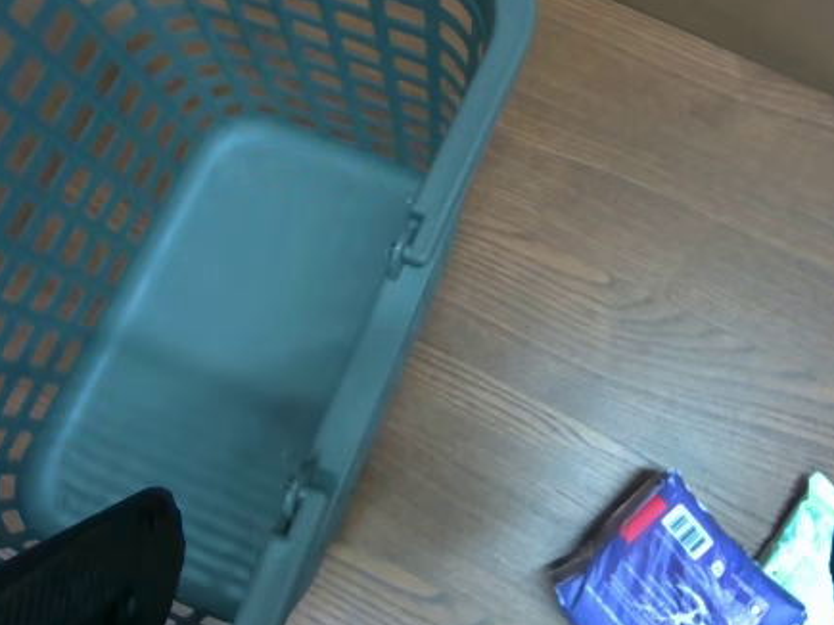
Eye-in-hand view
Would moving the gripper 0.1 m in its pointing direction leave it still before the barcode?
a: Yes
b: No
a: Yes
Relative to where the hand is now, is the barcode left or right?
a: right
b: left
a: right
